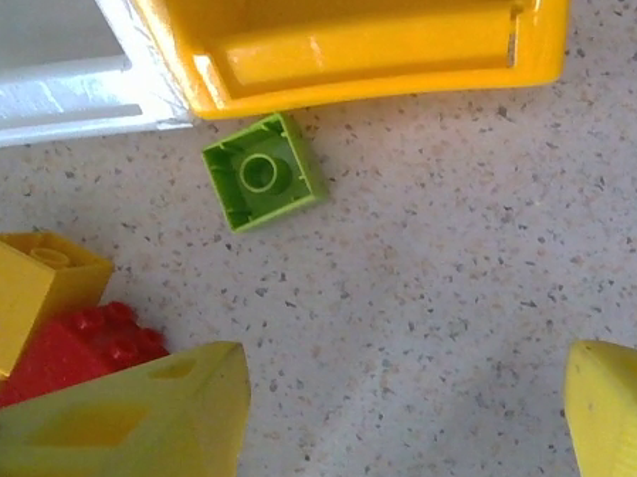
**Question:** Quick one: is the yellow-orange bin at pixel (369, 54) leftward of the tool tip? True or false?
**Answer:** true

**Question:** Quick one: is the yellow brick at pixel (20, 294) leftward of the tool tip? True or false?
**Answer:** true

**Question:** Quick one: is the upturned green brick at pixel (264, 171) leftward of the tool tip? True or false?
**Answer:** true

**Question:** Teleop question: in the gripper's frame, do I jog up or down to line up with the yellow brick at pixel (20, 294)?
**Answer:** down

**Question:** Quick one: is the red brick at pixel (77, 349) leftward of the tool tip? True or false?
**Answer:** true

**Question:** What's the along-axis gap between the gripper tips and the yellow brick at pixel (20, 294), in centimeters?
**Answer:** 7.8 cm

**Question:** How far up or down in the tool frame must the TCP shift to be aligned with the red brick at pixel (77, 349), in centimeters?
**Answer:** 6.2 cm down

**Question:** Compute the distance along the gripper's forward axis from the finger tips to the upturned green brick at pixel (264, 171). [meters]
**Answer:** 0.103 m

